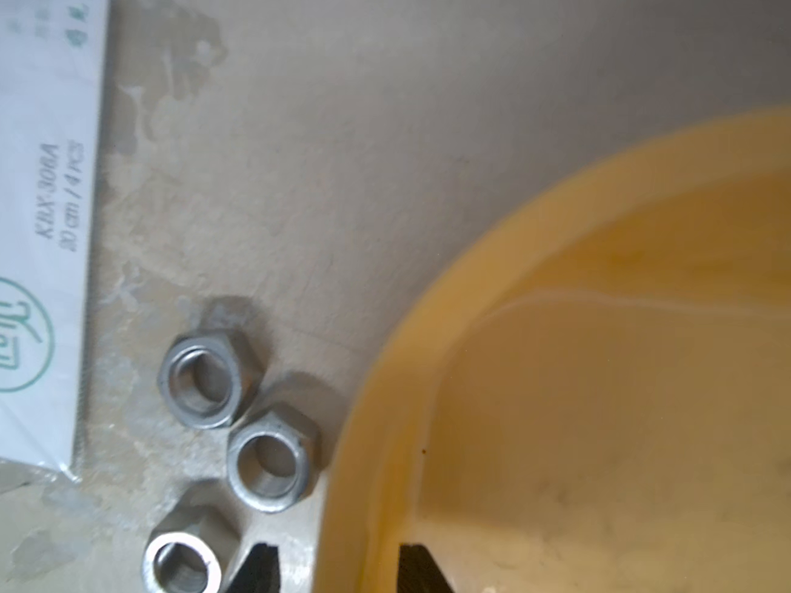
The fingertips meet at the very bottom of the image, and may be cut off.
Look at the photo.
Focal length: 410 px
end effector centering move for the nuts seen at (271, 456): left by 2.0 centimetres / up by 0.6 centimetres
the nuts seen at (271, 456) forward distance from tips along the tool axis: 3.0 centimetres
